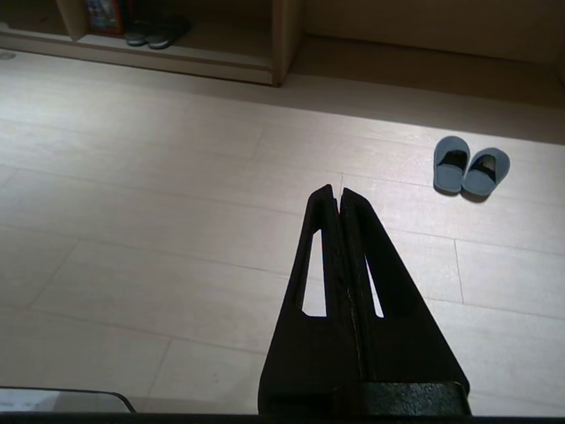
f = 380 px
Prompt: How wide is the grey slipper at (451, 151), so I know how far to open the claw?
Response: about 0.096m

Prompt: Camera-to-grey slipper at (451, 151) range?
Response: about 1.145m

